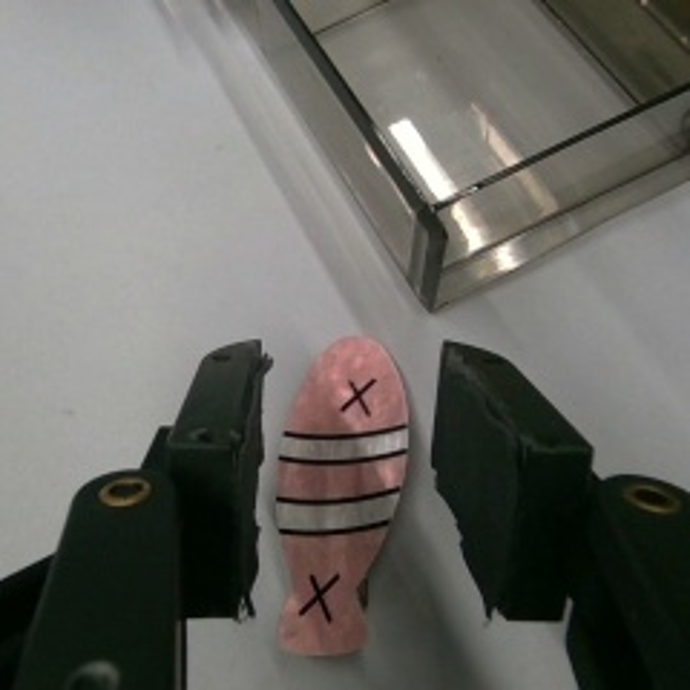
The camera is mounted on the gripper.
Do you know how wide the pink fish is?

2.1 centimetres

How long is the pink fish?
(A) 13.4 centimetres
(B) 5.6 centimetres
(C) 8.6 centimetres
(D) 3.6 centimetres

(B) 5.6 centimetres

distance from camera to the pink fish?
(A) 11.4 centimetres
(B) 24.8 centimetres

(A) 11.4 centimetres

